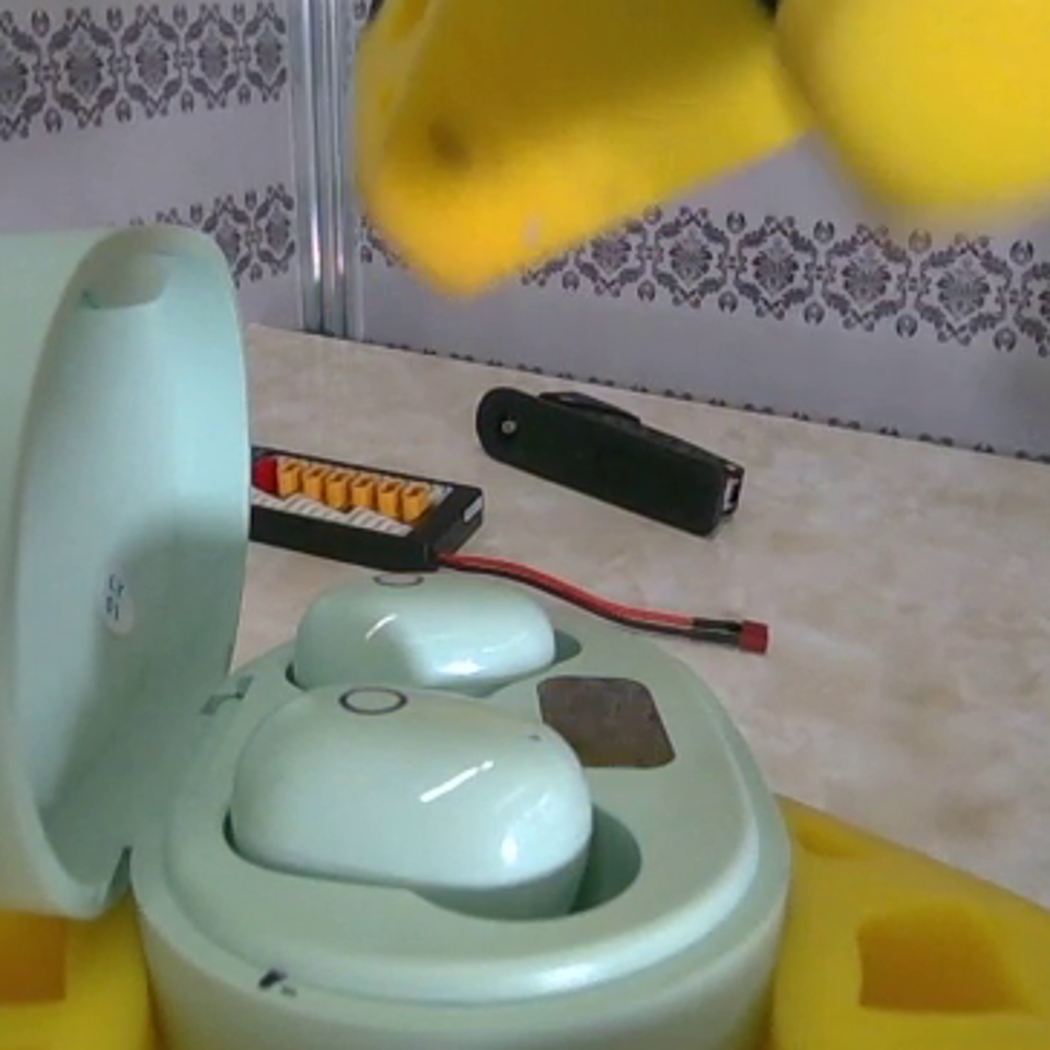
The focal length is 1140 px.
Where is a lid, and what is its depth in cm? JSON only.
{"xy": [18, 428], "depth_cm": 5.1}
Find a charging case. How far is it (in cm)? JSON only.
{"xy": [50, 702], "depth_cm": 6.8}
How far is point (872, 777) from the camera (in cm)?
38.9
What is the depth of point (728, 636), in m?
0.465
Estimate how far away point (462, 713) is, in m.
0.067
